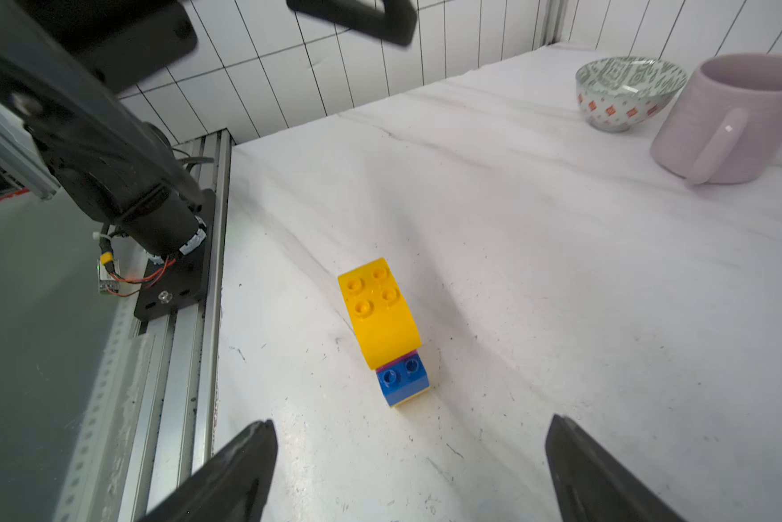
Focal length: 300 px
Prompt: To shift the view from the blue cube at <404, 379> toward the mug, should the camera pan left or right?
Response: right

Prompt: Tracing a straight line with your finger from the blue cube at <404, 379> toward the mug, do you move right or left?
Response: right

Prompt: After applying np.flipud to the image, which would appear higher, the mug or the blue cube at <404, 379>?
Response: the blue cube

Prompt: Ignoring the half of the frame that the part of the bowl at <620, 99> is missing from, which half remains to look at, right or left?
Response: right

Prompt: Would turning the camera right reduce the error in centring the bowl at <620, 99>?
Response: yes

